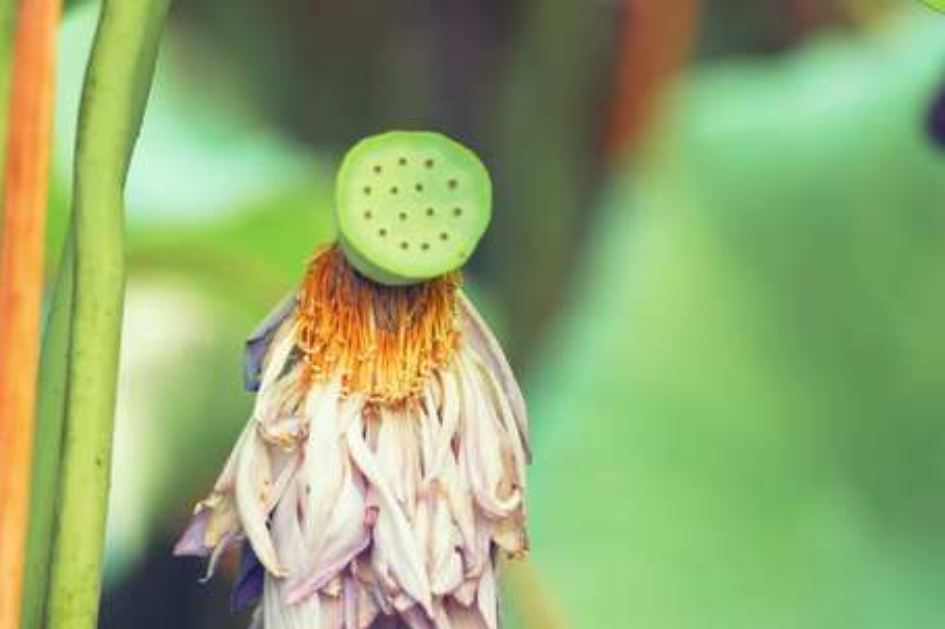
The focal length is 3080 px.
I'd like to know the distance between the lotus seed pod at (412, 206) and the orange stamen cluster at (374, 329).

approx 3.7 centimeters

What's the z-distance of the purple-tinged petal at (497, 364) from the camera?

It's about 78.7 centimeters away.

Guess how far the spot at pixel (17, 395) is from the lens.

Close to 77.0 centimeters.

